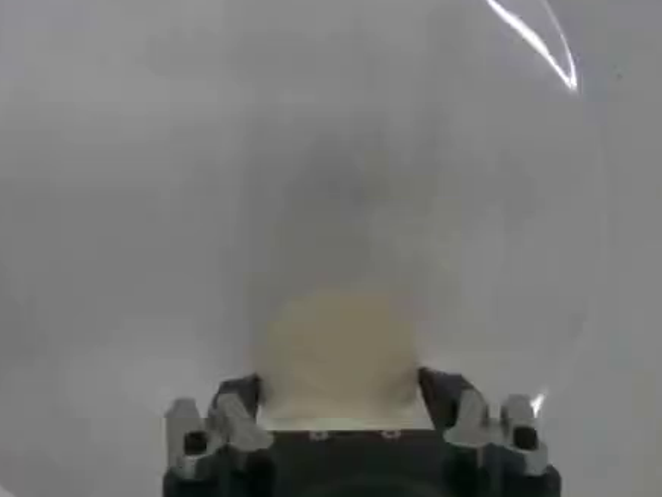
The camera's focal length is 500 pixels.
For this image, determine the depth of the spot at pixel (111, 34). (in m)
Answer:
It's roughly 0.20 meters from the lens.
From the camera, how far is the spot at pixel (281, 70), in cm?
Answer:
About 22 centimeters.
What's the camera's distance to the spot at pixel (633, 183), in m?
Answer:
0.28 meters, roughly.
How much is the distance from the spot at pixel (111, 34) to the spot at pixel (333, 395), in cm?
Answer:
Roughly 17 centimeters in a straight line.
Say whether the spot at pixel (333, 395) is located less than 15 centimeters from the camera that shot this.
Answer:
Nope.
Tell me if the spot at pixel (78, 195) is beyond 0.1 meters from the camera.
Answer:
Yep.
